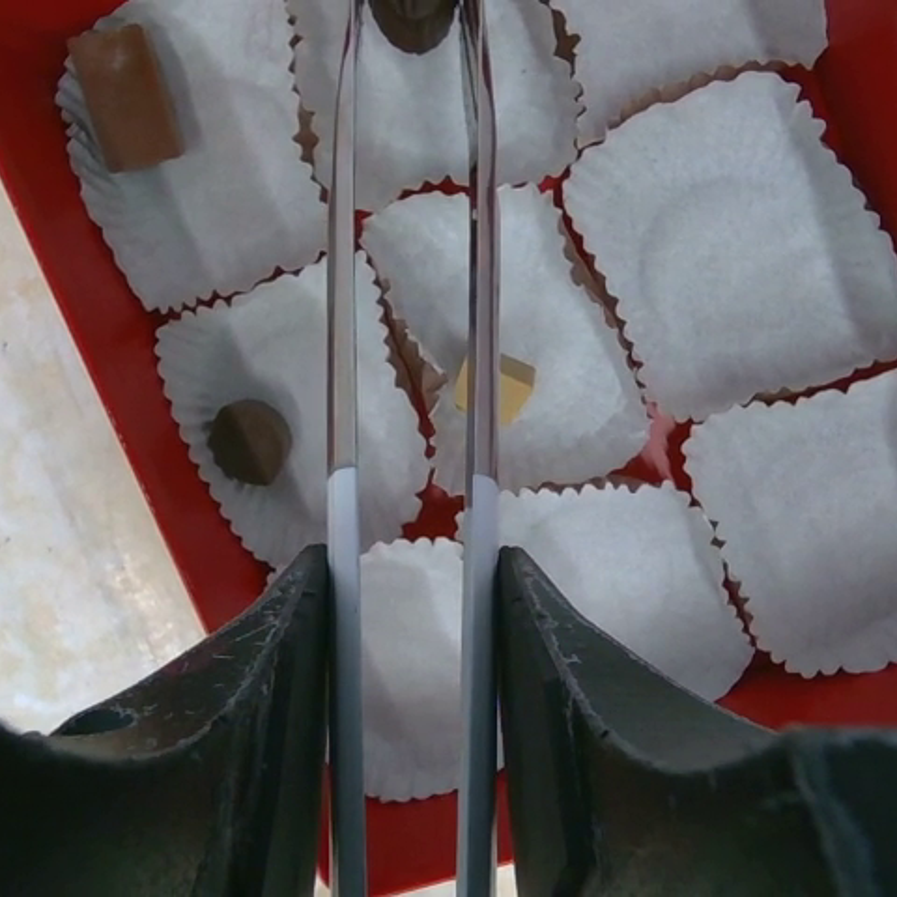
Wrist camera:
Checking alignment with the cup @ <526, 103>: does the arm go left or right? right
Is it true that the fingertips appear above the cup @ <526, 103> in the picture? no
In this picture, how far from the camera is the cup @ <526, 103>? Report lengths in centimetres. 21.7
